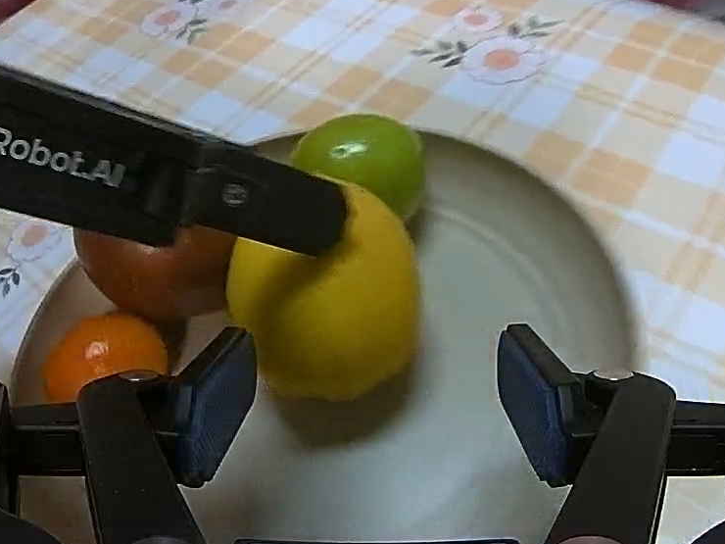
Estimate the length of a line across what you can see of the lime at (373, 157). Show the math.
True size ≈ 4.1 cm
Endpoints: (314, 128), (424, 183)
Size in the image = √((424 - 314)² + (183 - 128)²) = 123 px
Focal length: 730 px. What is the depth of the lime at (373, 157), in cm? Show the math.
Depth = focal length × true size / size in the image = 730 × 4.1 / 123 = 24.3 cm
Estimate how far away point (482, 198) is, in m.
0.246
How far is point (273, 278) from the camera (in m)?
0.185
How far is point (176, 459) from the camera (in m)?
0.095
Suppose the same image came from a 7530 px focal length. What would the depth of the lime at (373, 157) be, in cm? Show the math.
Depth = focal length × true size / size in the image = 7530 × 4.1 / 123 = 251.0 cm
